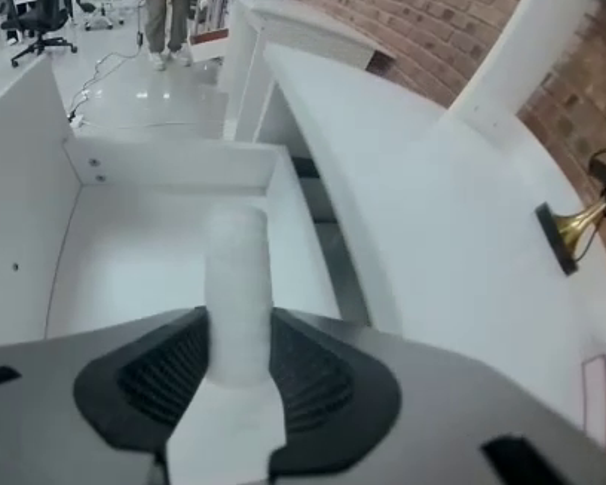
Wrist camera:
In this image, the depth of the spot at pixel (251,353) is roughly 11.0 centimeters.
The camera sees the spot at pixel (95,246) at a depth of 20.8 centimeters.
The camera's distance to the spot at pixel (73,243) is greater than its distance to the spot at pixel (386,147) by 3.6 centimeters.
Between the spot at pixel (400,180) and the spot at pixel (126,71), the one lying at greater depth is the spot at pixel (126,71).
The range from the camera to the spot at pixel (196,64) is 141.7 centimeters.
